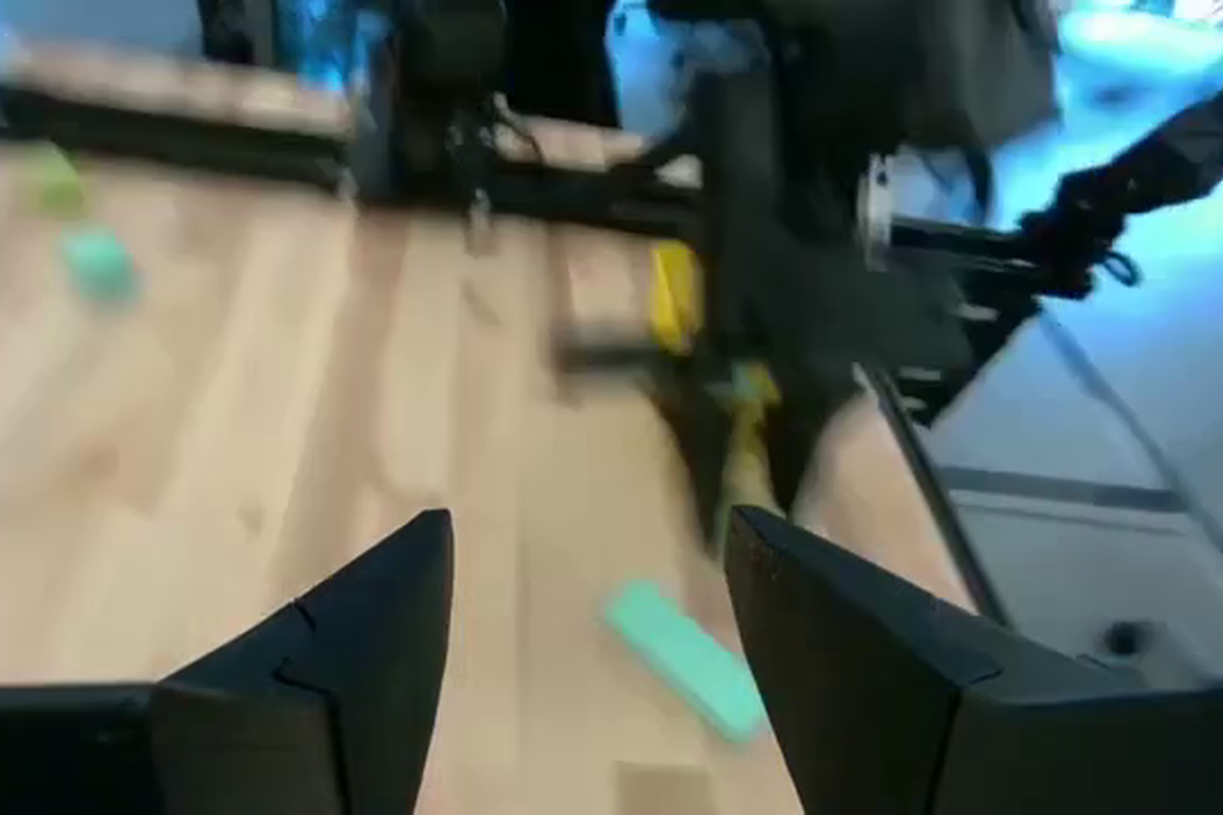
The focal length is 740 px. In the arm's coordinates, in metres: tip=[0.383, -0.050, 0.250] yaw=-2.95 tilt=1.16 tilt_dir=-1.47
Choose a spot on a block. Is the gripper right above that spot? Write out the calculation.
Block: at (707, 675)
Going straight down, the gripper lands: below the image
Offset right in the image ~ 0.126 m
Offset up in the image ~ 0.104 m
Image right, in the arm's axes = (cos(yaw), sin(yaw)) = (cos(-2.95), sin(-2.95)) = (-0.982, -0.190)
Image up, in the arm's axes = (-sin(yaw), cos(yaw)) = (0.190, -0.982)
Move = offset right * image right + offset up * image up = 0.126 * (-0.982, -0.190) + 0.104 * (0.190, -0.982) = (-0.104, -0.126) m
Target = tip + move = (0.383, -0.050) + (-0.104, -0.126) = (0.279, -0.176) m
Distance to move = sqrt((-0.104)**2 + (-0.126)**2) = 0.163 m
Lined up (within 0.02 m)? 0.163 >= 0.02, so no
